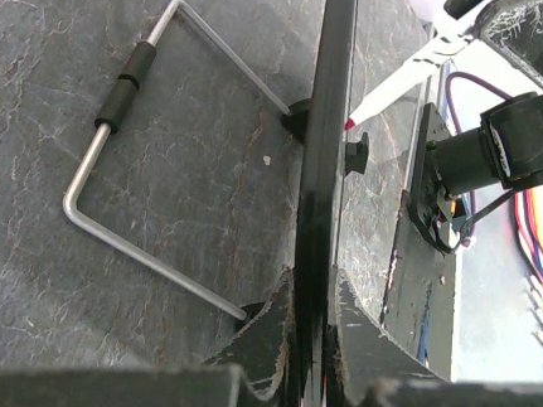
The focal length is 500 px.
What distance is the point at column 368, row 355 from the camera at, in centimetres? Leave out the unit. 8.2
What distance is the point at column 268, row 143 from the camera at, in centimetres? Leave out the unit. 32.0
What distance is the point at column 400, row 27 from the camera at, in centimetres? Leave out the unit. 60.6
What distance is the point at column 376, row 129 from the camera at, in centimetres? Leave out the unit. 45.7
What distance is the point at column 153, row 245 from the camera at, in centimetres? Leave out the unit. 22.9
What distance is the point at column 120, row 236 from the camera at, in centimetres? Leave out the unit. 21.7
